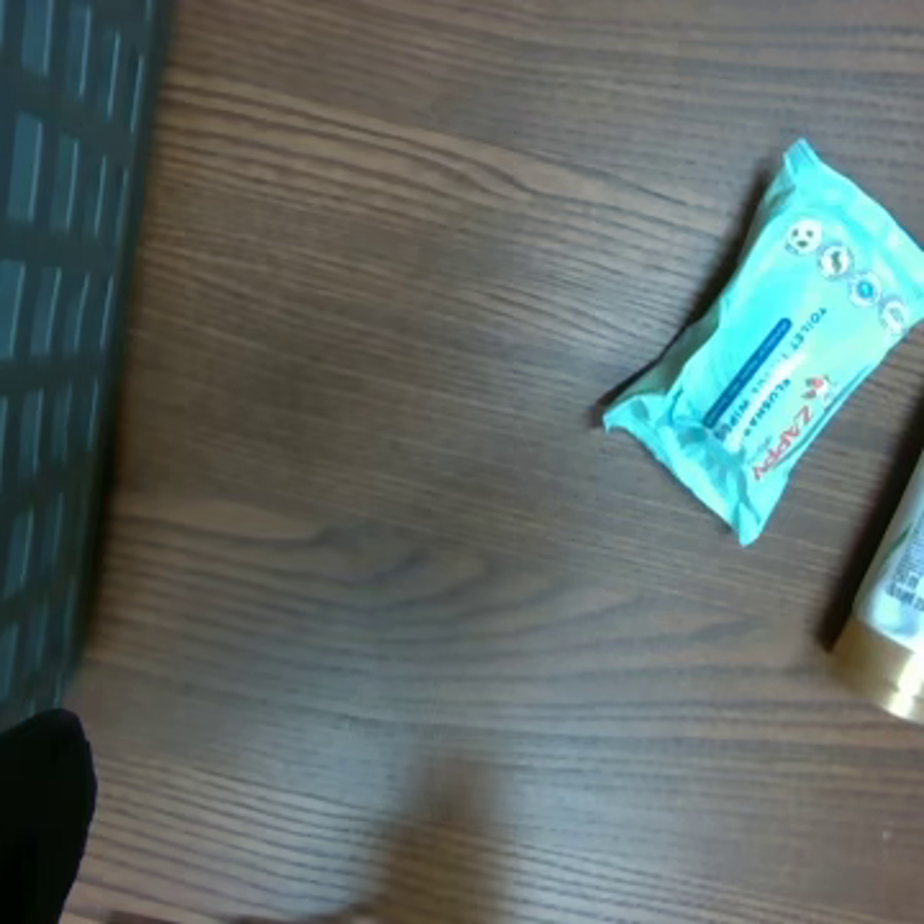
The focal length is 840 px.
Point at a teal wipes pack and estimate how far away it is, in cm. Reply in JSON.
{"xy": [835, 286], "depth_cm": 30.4}
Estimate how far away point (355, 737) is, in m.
0.363
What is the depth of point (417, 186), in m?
0.328
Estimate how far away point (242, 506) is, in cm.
34.8
